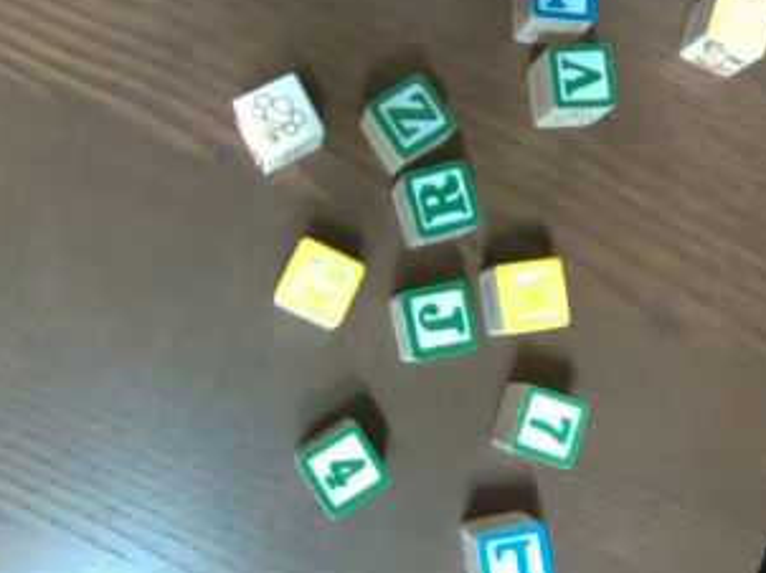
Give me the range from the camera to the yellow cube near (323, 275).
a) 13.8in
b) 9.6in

a

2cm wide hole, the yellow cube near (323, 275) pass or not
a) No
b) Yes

a

